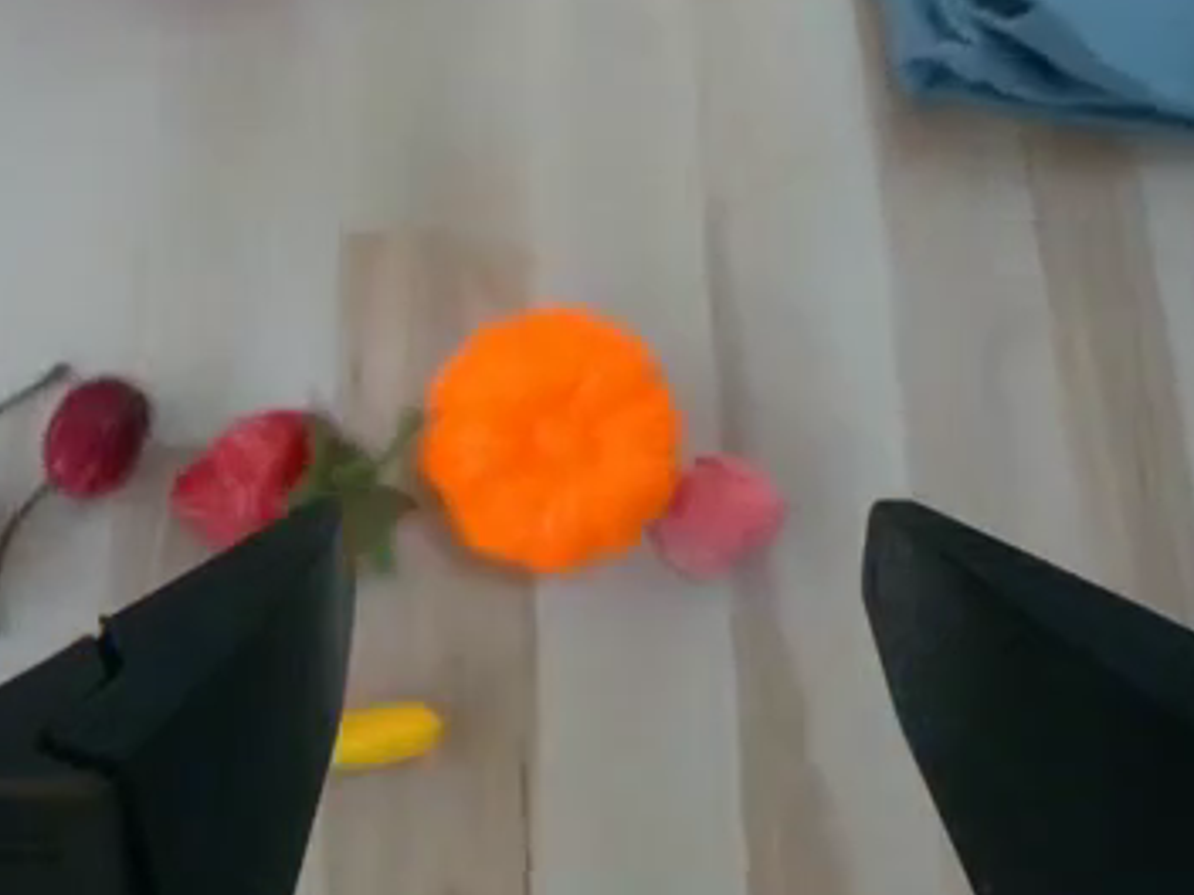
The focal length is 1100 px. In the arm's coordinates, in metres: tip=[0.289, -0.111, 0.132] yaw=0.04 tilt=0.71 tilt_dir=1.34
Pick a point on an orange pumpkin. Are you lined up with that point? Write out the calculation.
Orange pumpkin: at (551, 439)
Spot straight below the gripper: (431, 642)
Gap right in the image ≈ 0.016 m
Gap up in the image ≈ 0.034 m
Image right, in the arm's axes = (cos(yaw), sin(yaw)) = (cos(0.04), sin(0.04)) = (0.999, 0.040)
Image up, in the arm's axes = (-sin(yaw), cos(yaw)) = (-0.040, 0.999)
Move = gap right * image right + gap up * image up = 0.016 * (0.999, 0.040) + 0.034 * (-0.040, 0.999) = (0.015, 0.035) m
Target = tip + move = (0.289, -0.111) + (0.015, 0.035) = (0.304, -0.076) m
Length of the move = sqrt(0.015^2 + 0.035^2) = 0.038 m
Lined up (within 0.02 m)? 0.038 >= 0.02, so no
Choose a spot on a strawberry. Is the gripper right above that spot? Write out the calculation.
Strawberry: at (252, 469)
Spot straight below the gripper: (431, 642)
Gap right in the image ≈ -0.038 m
Gap up in the image ≈ 0.029 m
Image right, in the arm's axes = (cos(yaw), sin(yaw)) = (cos(0.04), sin(0.04)) = (0.999, 0.040)
Image up, in the arm's axes = (-sin(yaw), cos(yaw)) = (-0.040, 0.999)
Move = gap right * image right + gap up * image up = -0.038 * (0.999, 0.040) + 0.029 * (-0.040, 0.999) = (-0.039, 0.027) m
Target = tip + move = (0.289, -0.111) + (-0.039, 0.027) = (0.250, -0.084) m
Length of the move = sqrt((-0.039)^2 + 0.027^2) = 0.047 m
Lined up (within 0.02 m)? 0.047 >= 0.02, so no
